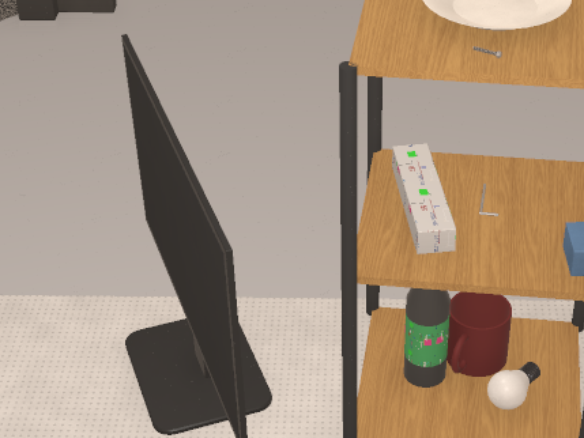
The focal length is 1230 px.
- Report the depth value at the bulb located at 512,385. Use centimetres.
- about 165 centimeters
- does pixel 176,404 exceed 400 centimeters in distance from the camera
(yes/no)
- no
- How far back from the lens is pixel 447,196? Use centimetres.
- about 160 centimeters
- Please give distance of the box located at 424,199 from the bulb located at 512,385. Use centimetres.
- about 30 centimeters
